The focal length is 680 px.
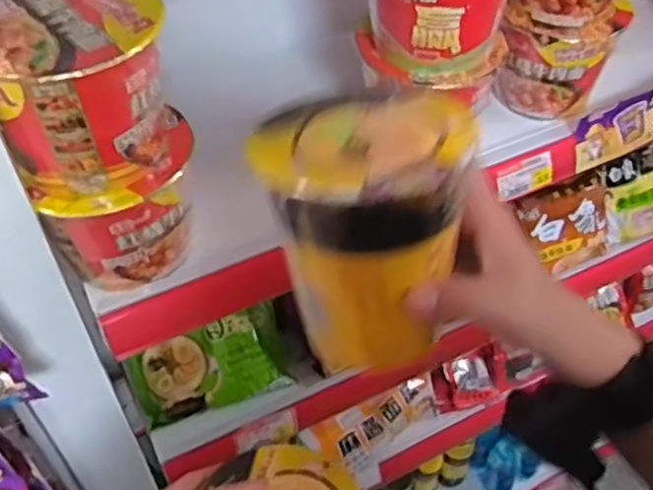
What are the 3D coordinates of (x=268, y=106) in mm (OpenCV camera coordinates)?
(-69, -165, 817)

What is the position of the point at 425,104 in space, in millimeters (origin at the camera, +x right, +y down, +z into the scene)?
(51, -72, 341)

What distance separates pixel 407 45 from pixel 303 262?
28.4 centimetres

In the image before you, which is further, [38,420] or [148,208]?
[38,420]

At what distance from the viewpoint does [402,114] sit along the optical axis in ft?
1.091

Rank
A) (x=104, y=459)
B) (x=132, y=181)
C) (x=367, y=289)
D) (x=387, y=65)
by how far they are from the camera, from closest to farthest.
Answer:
(x=367, y=289)
(x=132, y=181)
(x=387, y=65)
(x=104, y=459)

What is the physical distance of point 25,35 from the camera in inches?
16.63

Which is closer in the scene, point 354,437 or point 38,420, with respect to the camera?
point 38,420

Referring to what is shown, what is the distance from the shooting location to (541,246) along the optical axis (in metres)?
0.866

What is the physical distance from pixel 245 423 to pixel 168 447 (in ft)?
0.273

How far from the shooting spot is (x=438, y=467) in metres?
1.280

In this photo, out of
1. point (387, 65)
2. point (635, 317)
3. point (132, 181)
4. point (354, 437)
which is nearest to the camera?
point (132, 181)

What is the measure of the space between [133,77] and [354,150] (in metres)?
0.195

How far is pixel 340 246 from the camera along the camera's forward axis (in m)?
0.311

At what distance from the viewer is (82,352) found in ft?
1.776

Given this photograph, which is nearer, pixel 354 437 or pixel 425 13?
pixel 425 13

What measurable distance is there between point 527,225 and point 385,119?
0.572 m

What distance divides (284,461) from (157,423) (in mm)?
357

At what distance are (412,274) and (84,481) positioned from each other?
495 mm

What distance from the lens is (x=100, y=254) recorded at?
52.5cm

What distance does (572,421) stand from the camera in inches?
15.41

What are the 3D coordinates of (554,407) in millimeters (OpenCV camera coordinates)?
(132, 94, 390)

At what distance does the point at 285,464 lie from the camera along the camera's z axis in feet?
1.420
